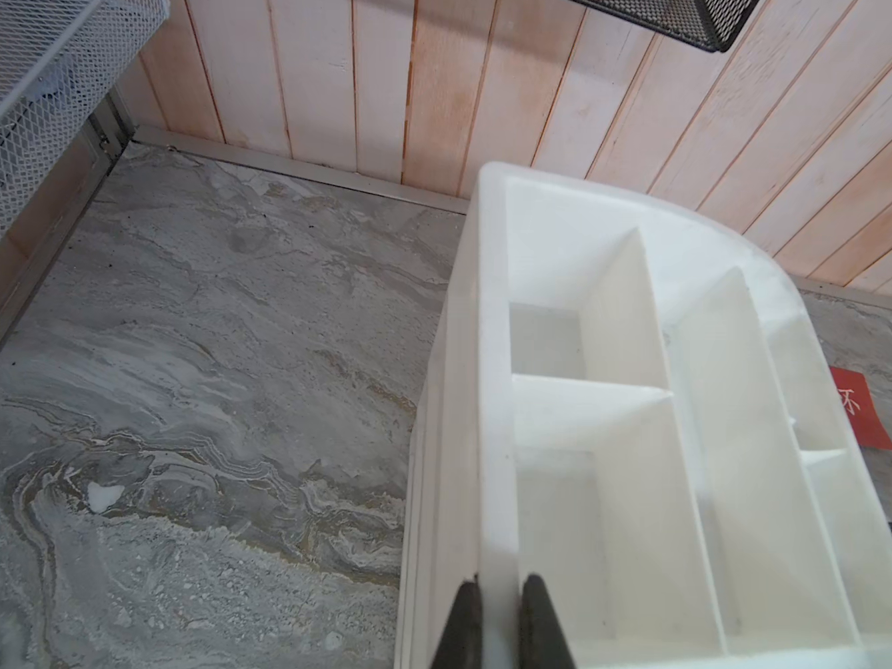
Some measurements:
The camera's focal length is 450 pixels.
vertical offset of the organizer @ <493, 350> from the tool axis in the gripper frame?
Up: 3.8cm.
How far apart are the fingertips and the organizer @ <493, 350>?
About 5.1cm.
